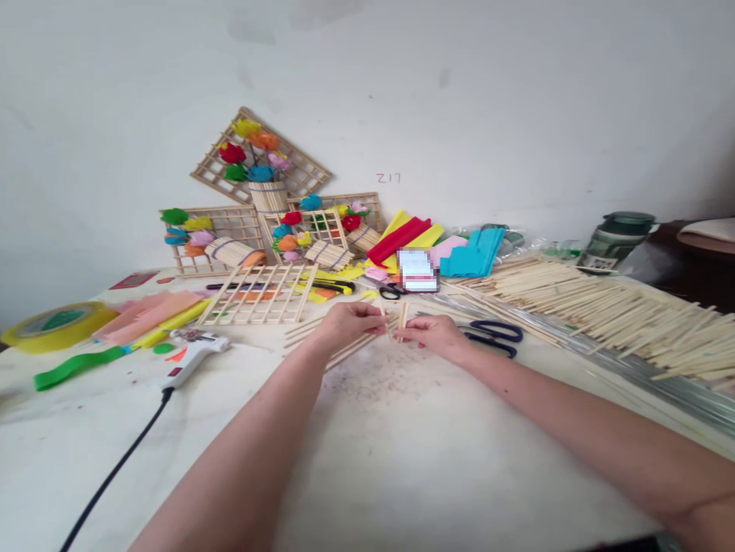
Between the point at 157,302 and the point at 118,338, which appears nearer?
the point at 118,338

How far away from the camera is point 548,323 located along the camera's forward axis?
1.265 feet

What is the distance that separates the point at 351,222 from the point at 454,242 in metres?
0.277

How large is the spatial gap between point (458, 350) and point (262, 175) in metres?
0.570

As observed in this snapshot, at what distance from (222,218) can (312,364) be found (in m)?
0.572

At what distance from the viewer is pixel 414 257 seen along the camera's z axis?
561 mm

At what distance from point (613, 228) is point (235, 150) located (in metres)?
0.804

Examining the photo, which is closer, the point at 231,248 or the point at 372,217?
the point at 231,248

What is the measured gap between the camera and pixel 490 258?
1.755 ft

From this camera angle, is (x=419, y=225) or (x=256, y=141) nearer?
(x=256, y=141)

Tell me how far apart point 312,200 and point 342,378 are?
481mm

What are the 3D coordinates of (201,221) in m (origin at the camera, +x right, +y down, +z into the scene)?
(-0.370, -0.164, 0.558)

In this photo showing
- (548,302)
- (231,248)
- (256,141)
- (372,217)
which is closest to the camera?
(548,302)

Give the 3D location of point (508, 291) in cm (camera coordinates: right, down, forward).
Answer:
(26.8, 3.9, 44.1)

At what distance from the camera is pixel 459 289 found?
494 millimetres

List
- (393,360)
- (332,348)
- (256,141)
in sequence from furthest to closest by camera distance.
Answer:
(256,141) → (393,360) → (332,348)

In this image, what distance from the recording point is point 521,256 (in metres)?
0.559

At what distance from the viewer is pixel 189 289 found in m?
0.567

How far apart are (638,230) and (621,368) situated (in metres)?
0.367

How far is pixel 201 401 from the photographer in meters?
0.322

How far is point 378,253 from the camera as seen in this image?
0.546 metres

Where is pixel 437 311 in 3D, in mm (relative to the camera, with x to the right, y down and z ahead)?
(133, 88, 444)

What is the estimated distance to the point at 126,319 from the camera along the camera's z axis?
0.469 metres
